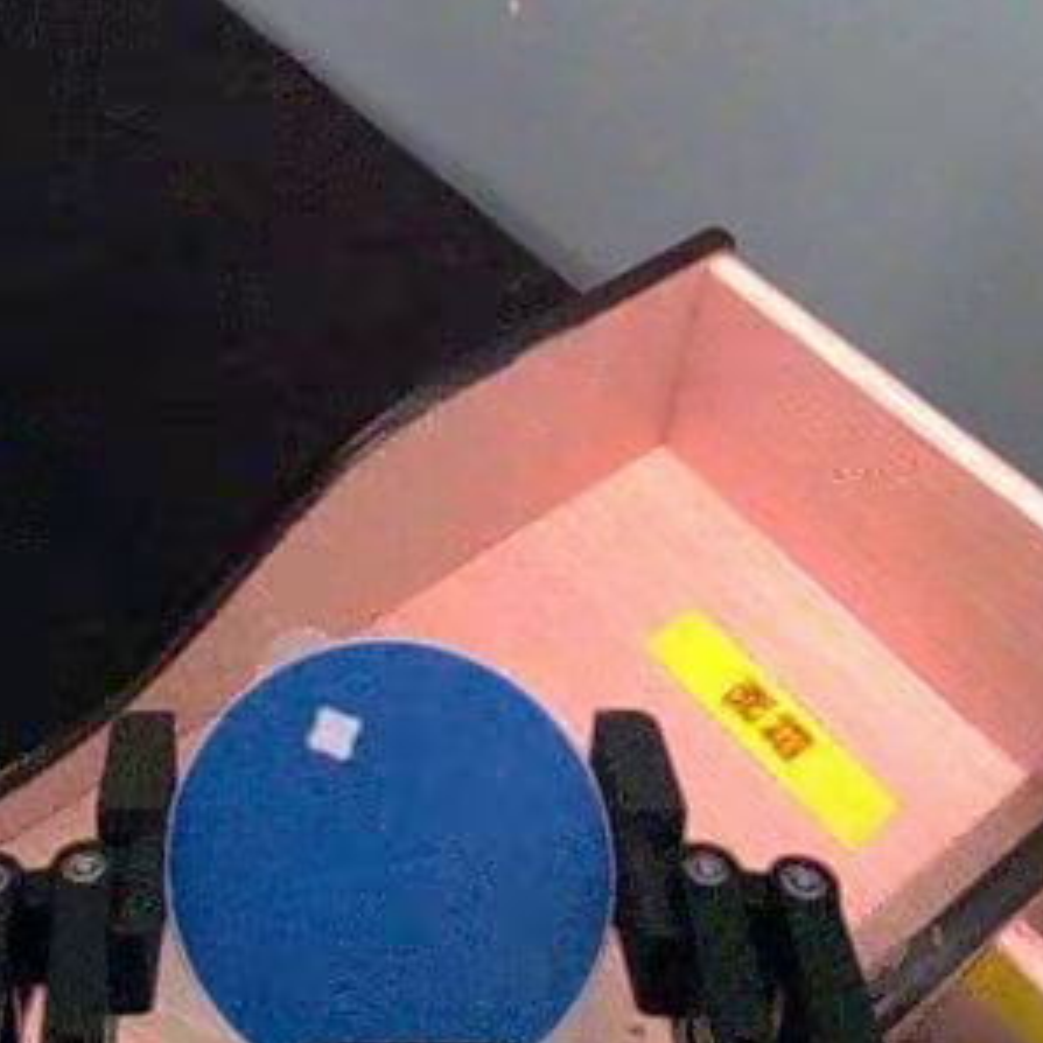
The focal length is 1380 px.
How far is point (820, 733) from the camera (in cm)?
24.7
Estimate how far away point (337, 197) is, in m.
0.485
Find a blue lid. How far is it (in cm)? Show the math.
Location: (383, 834)
Edges: (172, 855), (605, 837)
Apparent span = √((605 - 172)² + (855 - 837)²) = 433 px
True span ≈ 4.8 cm
Depth = focal length · true span / apparent span = 1380 · 4.8 / 433 = 15.3 cm
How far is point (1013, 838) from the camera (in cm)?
19.2
